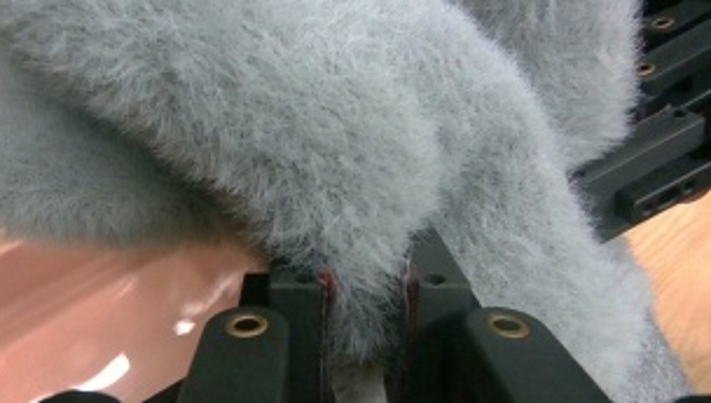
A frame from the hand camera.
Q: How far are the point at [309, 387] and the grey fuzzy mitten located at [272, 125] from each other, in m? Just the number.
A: 0.042
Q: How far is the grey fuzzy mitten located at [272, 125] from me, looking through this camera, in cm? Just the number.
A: 8.2
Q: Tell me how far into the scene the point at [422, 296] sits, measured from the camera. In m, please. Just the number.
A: 0.079
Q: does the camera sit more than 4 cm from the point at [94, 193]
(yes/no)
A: Yes.
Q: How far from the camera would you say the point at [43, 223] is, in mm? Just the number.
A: 89
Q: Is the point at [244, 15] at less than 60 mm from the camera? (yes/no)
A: No.
